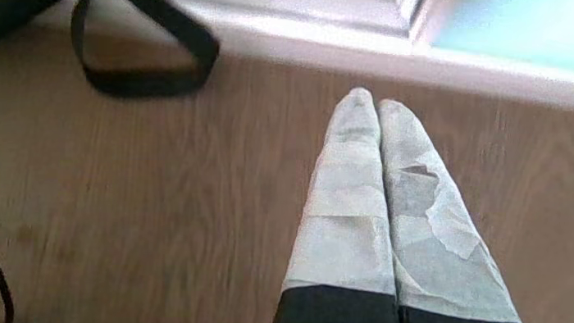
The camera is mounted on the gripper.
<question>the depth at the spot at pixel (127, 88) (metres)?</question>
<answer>Estimated at 0.609 meters.</answer>
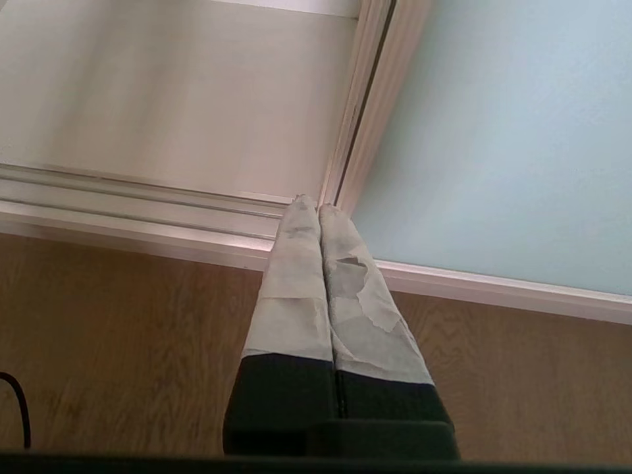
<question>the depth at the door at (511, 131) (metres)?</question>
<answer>Estimated at 0.398 meters.</answer>
